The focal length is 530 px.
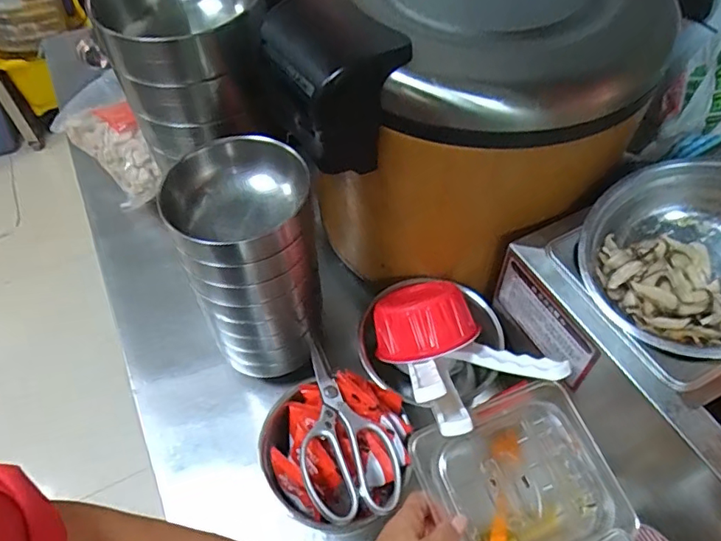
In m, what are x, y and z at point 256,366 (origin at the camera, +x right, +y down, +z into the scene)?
(-0.124, 0.115, 0.635)

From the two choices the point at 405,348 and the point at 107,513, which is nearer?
the point at 107,513

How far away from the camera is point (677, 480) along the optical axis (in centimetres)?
52.0

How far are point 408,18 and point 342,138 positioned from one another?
0.433ft

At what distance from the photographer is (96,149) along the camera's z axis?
86.8cm

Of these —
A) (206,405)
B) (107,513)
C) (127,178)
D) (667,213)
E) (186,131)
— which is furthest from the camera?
(127,178)

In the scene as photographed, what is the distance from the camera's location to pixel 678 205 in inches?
19.97

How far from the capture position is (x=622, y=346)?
1.500 feet

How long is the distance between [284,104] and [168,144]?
159 mm

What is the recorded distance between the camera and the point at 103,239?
0.874 m

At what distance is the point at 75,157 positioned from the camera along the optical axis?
925 mm

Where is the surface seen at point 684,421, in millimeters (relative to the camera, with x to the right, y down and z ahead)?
(254, 118, 418)

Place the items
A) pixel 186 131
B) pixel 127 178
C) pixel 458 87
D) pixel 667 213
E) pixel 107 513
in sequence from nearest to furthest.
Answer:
pixel 107 513, pixel 458 87, pixel 667 213, pixel 186 131, pixel 127 178

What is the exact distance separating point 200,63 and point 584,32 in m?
0.364

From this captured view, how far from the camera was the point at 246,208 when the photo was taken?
1.736 ft

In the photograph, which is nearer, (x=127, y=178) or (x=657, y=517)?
(x=657, y=517)

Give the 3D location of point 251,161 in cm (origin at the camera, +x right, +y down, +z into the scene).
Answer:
(-11.1, -11.0, 54.0)

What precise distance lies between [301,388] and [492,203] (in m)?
0.282

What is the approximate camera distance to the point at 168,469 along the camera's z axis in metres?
0.629

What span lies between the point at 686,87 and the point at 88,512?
0.759 metres

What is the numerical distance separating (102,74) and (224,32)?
608 mm

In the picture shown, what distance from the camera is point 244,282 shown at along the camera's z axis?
49.8 cm

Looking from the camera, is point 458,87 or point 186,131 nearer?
point 458,87
